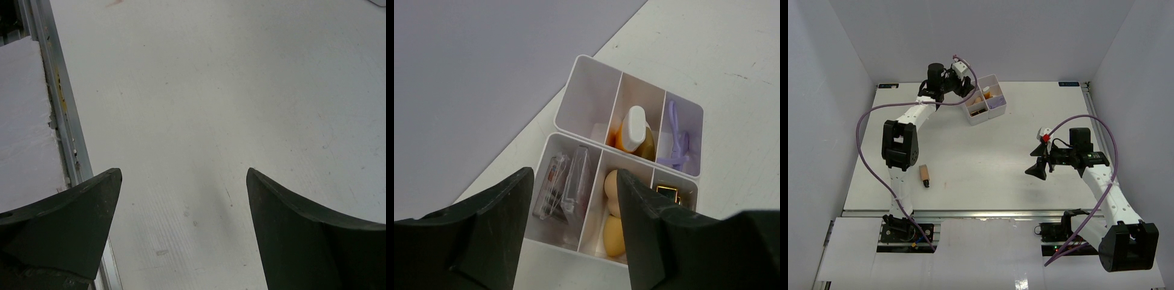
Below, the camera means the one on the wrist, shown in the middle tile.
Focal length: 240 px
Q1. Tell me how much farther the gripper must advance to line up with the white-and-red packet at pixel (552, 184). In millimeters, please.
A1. 34 millimetres

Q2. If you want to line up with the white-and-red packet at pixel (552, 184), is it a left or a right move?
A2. left

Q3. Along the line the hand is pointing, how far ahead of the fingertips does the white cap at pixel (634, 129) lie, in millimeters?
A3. 56 millimetres

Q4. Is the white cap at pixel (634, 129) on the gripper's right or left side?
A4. right

